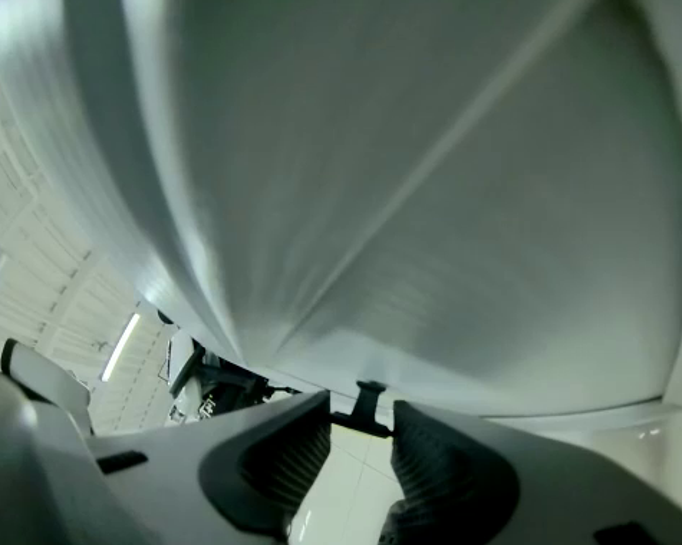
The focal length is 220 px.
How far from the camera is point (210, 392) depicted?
799mm

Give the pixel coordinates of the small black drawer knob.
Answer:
[366,406]

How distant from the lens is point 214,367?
0.791 meters

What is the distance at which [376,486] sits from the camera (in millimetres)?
416

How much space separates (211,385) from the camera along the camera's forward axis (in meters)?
0.783

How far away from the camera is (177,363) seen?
785 millimetres

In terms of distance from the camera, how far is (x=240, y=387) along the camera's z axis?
2.663 ft

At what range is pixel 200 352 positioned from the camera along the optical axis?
806 millimetres
